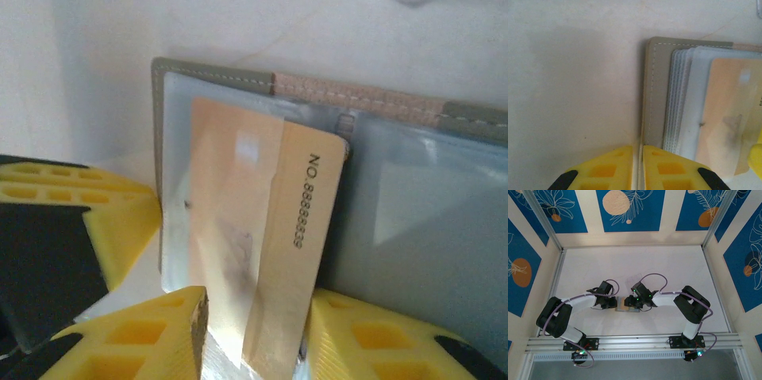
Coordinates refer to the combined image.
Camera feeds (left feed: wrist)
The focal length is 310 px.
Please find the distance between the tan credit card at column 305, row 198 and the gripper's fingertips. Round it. The Euclidean distance from the gripper fingertips to the tan credit card at column 305, row 198 is 4 centimetres.
